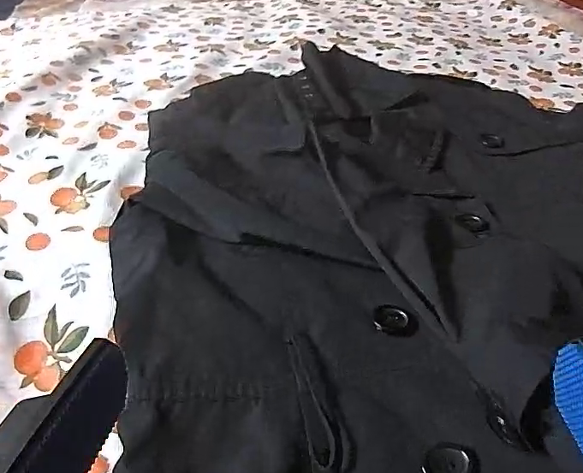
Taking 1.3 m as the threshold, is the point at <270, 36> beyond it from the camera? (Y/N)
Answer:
N
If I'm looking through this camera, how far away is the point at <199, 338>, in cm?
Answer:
28.8 cm or so.
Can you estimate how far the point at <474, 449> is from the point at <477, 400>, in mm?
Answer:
Estimated: 31 mm.
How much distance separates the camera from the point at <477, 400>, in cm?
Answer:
The depth is 25.5 cm.
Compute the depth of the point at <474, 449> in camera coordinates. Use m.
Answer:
That's 0.231 m.
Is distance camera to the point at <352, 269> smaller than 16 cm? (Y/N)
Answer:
N
